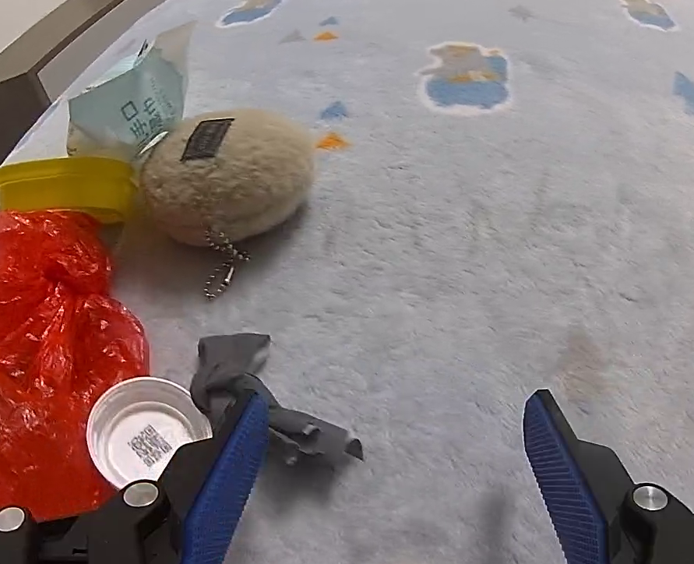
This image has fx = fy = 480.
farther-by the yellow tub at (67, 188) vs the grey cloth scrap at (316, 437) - 4 cm
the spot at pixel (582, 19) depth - 30 cm
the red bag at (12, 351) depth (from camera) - 13 cm
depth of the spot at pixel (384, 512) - 13 cm
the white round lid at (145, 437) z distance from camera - 14 cm
